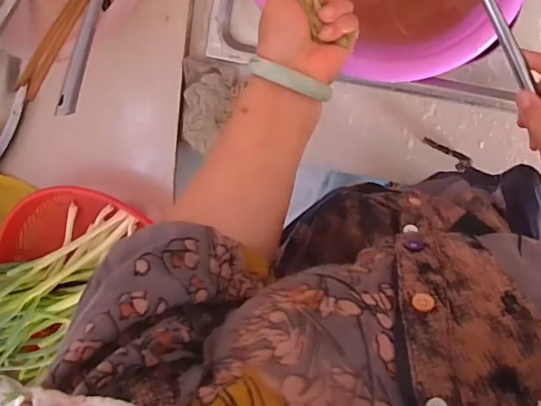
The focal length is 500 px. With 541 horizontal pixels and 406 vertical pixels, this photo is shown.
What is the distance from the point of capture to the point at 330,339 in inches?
9.50

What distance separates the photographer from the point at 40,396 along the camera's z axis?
170mm

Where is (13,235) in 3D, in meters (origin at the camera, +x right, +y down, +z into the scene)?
(-0.382, 0.066, 0.679)

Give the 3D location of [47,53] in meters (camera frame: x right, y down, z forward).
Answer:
(-0.256, -0.154, 0.505)

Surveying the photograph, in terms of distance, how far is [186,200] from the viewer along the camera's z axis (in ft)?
1.268

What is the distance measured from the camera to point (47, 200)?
667 millimetres

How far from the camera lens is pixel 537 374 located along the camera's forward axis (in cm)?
20.8

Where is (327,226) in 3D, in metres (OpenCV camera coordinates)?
(0.046, 0.020, 0.416)

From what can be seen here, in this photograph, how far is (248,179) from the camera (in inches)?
15.03

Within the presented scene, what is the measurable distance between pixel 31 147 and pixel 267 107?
453 mm

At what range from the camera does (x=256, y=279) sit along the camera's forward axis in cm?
35.3

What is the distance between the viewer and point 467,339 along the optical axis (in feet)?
0.748

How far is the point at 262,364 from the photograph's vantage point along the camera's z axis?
0.781 feet
